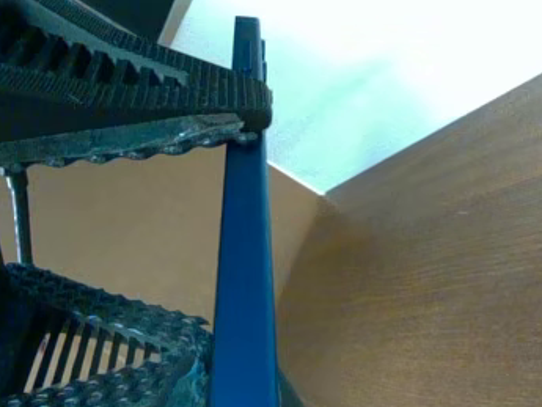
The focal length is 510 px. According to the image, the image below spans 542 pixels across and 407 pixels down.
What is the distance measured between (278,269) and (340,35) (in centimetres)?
40.5

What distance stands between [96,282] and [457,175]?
0.508m

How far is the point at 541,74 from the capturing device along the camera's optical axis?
56.6 centimetres

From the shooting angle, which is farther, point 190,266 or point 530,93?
point 190,266

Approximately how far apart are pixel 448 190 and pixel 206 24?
15.39 inches

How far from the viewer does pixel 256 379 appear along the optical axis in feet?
0.217

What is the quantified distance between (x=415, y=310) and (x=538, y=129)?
21.6cm

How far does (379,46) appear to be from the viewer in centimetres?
61.1

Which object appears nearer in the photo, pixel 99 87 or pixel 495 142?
pixel 99 87

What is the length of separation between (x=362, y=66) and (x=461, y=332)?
0.348 metres

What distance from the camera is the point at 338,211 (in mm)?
855

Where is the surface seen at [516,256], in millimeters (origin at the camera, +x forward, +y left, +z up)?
(446, -206, -45)

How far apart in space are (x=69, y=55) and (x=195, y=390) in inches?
2.60

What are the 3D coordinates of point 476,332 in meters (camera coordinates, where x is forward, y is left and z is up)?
(0.435, -0.170, -0.107)

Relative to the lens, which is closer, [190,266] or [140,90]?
[140,90]

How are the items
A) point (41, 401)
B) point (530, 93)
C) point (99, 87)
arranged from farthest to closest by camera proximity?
1. point (530, 93)
2. point (41, 401)
3. point (99, 87)

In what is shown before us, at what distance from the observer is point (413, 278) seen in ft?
1.836

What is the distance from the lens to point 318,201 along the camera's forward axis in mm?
943

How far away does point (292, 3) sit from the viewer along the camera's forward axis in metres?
0.610

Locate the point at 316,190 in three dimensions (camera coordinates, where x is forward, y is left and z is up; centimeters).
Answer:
(94.5, -8.2, 2.3)

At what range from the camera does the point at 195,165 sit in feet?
2.842

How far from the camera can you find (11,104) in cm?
7.2

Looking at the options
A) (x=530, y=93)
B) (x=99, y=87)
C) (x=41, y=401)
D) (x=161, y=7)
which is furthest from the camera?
(x=161, y=7)
